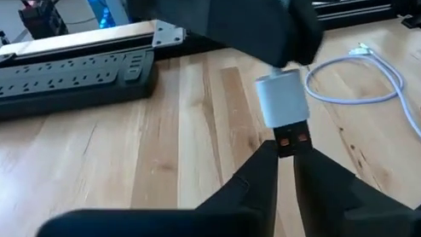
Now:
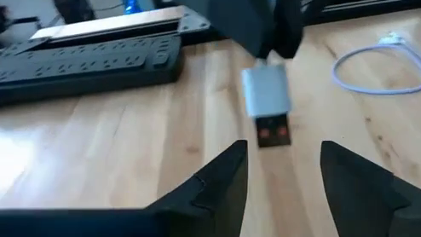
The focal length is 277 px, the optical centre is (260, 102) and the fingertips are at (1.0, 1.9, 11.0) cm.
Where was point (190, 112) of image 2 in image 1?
[164, 128]
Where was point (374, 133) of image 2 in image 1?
[347, 142]
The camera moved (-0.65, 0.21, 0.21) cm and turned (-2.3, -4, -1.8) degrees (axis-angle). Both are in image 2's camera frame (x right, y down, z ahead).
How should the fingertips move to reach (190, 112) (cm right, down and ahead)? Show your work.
Same point in image 1: (164, 128)
Lens distortion: small
With the camera's turn undone = (164, 128) rotated by (2.3, 4, 1.8) degrees = (185, 114)
Disparity in x = 185 - 190 = -5 px, too small to triangulate
Estimated depth ≈ 33.4 cm
Right of the camera = (x - centre x) · depth / focal length = (190 - 260) · 33.4 / 277 = -8.4 cm
Down from the camera = (y - centre y) · depth / focal length = (112 - 102) · 33.4 / 277 = 1.2 cm
Offset = (right, down, depth) - fingertips = (-8.4, 1.2, 33.4) - (1.0, 1.9, 11.0) = (-9.4, -0.7, 22.4) cm
Between the fingers? no
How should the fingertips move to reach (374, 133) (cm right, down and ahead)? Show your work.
Same point in image 1: (347, 142)
Lens distortion: small
With the camera's turn undone = (347, 142) rotated by (2.3, 4, 1.8) degrees = (367, 135)
Disparity in x = 367 - 374 = -7 px, too small to triangulate
Estimated depth ≈ 28.1 cm
Right of the camera = (x - centre x) · depth / focal length = (374 - 260) · 28.1 / 277 = 11.6 cm
Down from the camera = (y - centre y) · depth / focal length = (133 - 102) · 28.1 / 277 = 3.1 cm
Offset = (right, down, depth) - fingertips = (11.6, 3.1, 28.1) - (1.0, 1.9, 11.0) = (10.6, 1.2, 17.1) cm
Between the fingers? no
